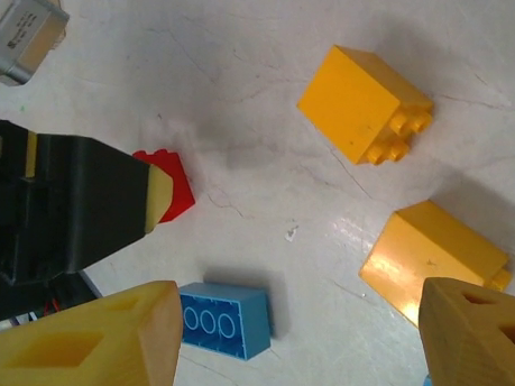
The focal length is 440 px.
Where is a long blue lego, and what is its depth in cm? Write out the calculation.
Position in the image: (224, 321)
Edges: (223, 353), (228, 284)
Size in the image = √((228 - 223)² + (353 - 284)²) = 69 px
True size ≈ 3.7 cm
Depth = focal length × true size / size in the image = 440 × 3.7 / 69 = 23.6 cm
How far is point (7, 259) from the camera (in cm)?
18.7
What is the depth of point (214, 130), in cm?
27.3
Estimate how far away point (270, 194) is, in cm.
24.5
